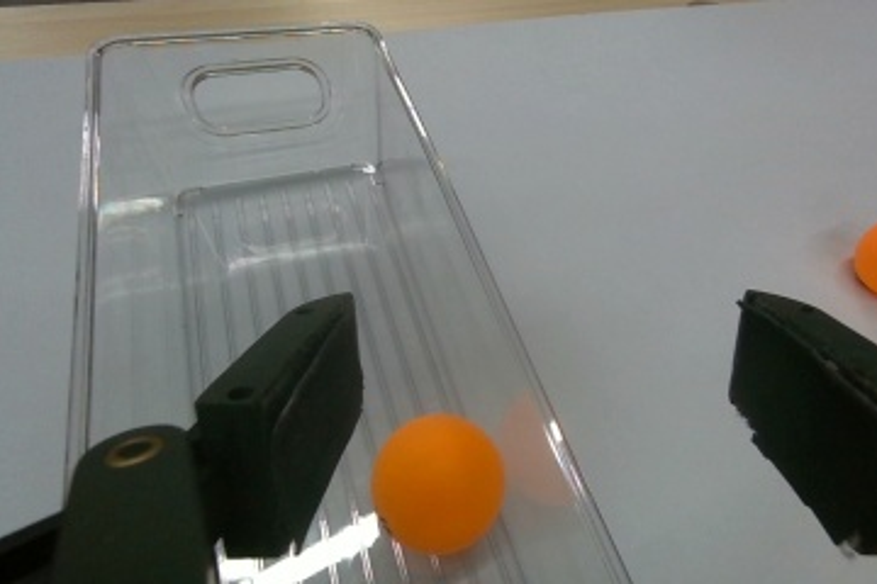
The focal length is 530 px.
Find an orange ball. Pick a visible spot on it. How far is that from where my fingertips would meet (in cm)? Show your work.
Where the fingertips would meet: at (540, 327), depth ≈ 11.4 cm
Orange ball: at (439, 473), depth ≈ 14.7 cm
Ahead = object depth − fingertip depth = 14.7 − 11.4 = 3.3 cm
Right of the fingertips ≈ -2.5 cm
Down from the fingertips ≈ 4.3 cm
Straight-line distance = √(ahead² + right² + down²) = √(3.3² + (-2.5)² + 4.3²) = 6.0 cm
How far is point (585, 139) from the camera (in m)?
0.302
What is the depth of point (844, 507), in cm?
6.9
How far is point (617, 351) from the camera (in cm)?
22.5
